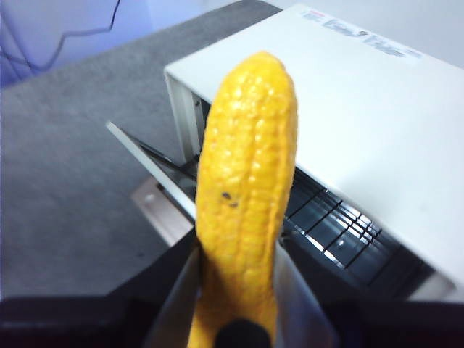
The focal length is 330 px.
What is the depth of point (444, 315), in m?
0.056
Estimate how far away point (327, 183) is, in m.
0.227
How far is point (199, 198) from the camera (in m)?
0.113
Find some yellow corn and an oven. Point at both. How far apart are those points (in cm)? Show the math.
Yellow corn: pixel (246, 167), depth ≈ 10.2 cm
Oven: pixel (362, 109), depth ≈ 27.6 cm
Offset in the image plane ≈ 11.5 cm
Depth offset = 27.6 - 10.2 = 17.4 cm
Straight-line distance = √(offset in the image plane² + depth offset²) = √(11.5² + 17.4²) = 20.9 cm
